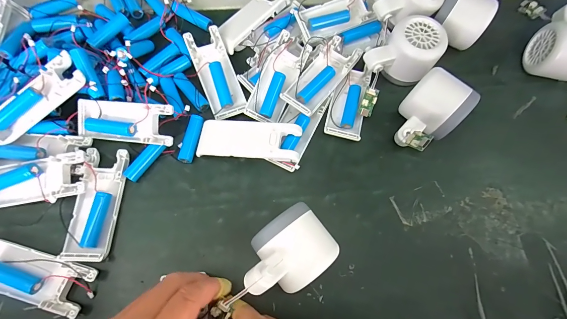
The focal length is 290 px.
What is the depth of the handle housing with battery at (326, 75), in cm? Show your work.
Edges: (358, 48), (301, 113)
Actual size ≈ 9.6 cm
Apparent size = √((358 - 301)² + (113 - 48)²) = 86 px
Distance from the camera = focal length · actual size / apparent size = 290 · 9.6 / 86 = 32.4 cm
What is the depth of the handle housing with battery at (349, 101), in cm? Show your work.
Edges: (355, 69), (340, 137)
Actual size ≈ 7.8 cm
Apparent size = √((355 - 340)² + (137 - 69)²) = 70 px
Distance from the camera = focal length · actual size / apparent size = 290 · 7.8 / 70 = 32.3 cm
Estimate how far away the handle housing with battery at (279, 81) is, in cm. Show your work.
Edges: (295, 38), (258, 120)
Actual size ≈ 9.8 cm
Apparent size = √((295 - 258)² + (120 - 38)²) = 90 px
Distance from the camera = focal length · actual size / apparent size = 290 · 9.8 / 90 = 31.6 cm
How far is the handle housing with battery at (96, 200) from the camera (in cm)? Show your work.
Edges: (119, 149), (88, 262)
Actual size ≈ 11.1 cm
Apparent size = √((119 - 88)² + (262 - 149)²) = 117 px
Distance from the camera = focal length · actual size / apparent size = 290 · 11.1 / 117 = 27.5 cm
